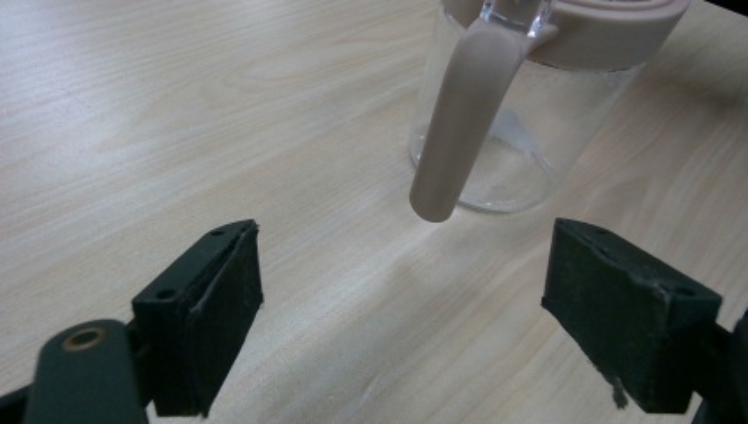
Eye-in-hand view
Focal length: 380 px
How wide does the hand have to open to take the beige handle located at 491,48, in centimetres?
1.6cm
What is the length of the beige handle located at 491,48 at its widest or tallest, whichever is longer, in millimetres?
65mm
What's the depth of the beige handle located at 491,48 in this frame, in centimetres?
10.2cm
